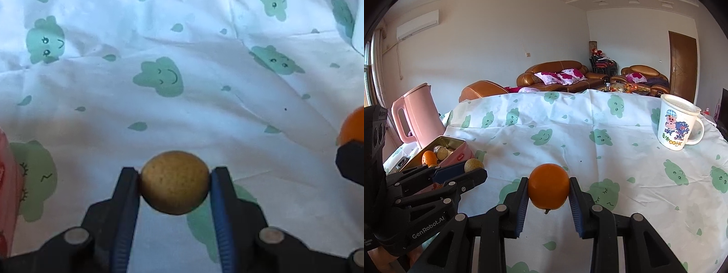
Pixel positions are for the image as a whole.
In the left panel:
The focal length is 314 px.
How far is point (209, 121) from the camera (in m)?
0.237
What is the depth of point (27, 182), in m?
0.181
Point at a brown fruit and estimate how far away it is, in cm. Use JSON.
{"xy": [174, 183], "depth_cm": 10.8}
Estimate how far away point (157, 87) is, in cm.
27.1
